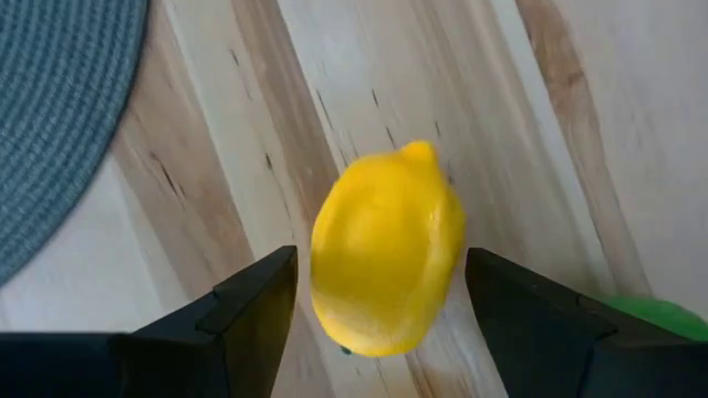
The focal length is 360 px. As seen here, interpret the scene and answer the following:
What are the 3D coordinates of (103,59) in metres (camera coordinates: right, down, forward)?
(-0.102, -0.058, 0.144)

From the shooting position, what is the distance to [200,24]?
143 mm

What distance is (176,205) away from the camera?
0.478 ft

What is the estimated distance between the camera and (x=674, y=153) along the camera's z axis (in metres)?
0.139

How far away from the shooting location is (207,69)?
143mm

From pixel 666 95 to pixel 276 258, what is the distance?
159 mm

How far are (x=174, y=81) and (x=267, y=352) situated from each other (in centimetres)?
11.7

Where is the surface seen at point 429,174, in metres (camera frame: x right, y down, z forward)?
(0.022, -0.008, 0.106)

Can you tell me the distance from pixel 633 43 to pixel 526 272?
11.5 centimetres

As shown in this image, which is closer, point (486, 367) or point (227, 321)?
point (227, 321)

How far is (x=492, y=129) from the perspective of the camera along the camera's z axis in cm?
14.1

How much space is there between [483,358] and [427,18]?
0.451 ft

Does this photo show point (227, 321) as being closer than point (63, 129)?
Yes

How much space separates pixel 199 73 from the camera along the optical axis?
14.4 centimetres

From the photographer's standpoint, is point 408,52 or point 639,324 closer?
point 639,324

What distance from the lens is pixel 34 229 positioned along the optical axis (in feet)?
0.483

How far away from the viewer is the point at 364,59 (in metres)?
0.141

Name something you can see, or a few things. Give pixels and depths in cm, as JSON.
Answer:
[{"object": "yellow lemon", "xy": [386, 249], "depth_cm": 10.3}]
